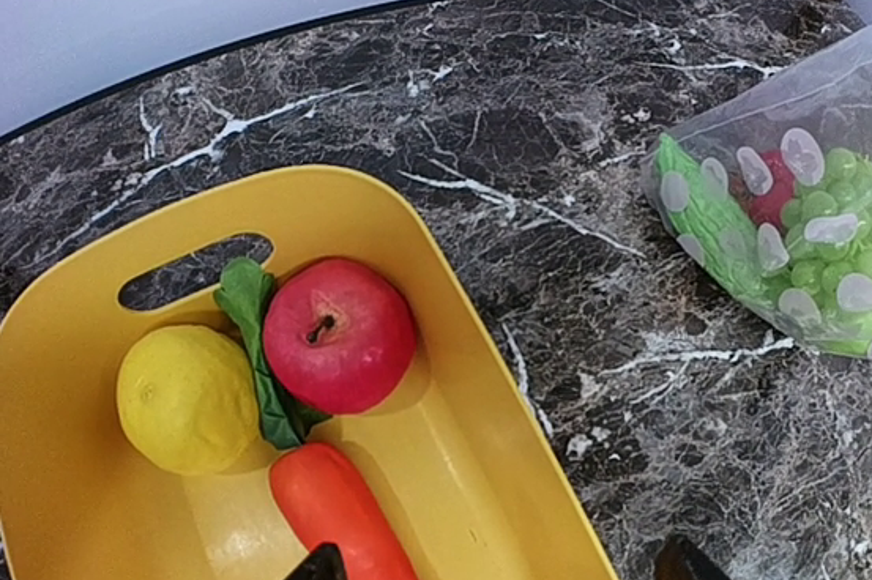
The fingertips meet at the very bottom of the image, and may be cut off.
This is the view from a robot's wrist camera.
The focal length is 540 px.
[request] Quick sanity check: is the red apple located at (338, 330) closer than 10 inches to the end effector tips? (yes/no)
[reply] yes
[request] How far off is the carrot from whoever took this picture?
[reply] 8.8 inches
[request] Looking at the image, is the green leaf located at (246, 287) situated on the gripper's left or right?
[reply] left
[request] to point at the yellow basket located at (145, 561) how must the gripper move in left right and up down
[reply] 7.0 inches left / 5.0 inches down
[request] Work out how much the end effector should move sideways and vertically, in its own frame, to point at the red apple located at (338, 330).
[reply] 2.9 inches left / 1.2 inches down
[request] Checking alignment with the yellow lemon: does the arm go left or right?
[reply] left
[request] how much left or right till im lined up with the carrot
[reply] 3.0 inches left
